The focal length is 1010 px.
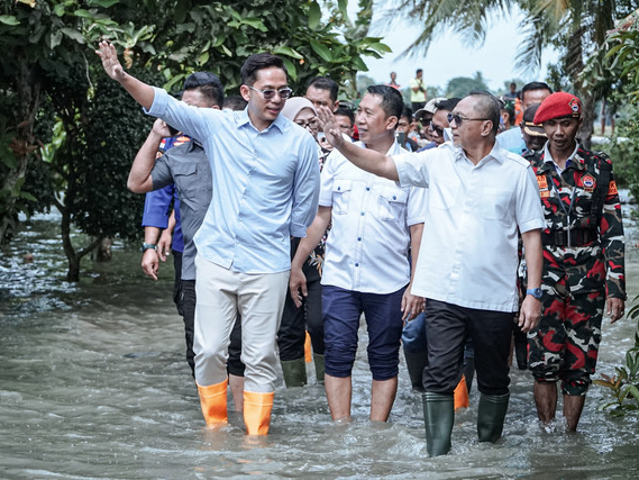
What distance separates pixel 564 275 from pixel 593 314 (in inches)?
11.1

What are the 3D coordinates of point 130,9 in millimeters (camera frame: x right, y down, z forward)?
(-1750, -2136, 9335)

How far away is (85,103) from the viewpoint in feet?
38.8

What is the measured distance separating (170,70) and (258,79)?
4.65m

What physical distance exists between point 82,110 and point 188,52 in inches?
109

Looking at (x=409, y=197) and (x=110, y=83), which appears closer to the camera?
(x=409, y=197)

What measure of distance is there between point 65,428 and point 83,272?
759 centimetres

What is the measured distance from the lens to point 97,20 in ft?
29.0

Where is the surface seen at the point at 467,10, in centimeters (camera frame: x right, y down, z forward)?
(349, -540, 2380)

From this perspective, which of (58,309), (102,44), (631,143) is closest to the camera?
(102,44)

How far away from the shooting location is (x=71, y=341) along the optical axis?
9174 mm

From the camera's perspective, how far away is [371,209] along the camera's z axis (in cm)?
604

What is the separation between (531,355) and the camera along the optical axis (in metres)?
5.95

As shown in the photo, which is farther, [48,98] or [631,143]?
[631,143]

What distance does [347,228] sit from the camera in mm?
6064

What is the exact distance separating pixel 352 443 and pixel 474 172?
1698 millimetres

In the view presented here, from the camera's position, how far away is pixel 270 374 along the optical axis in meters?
5.78

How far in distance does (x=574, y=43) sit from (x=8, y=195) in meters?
15.0

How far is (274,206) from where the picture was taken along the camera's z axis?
5.65 m

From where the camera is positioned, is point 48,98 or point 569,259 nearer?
point 569,259

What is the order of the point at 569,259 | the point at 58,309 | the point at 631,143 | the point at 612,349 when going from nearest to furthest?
the point at 569,259 < the point at 612,349 < the point at 58,309 < the point at 631,143

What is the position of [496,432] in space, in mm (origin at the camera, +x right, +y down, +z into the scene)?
(1017, 1101, 5791)

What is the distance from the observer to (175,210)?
678 cm
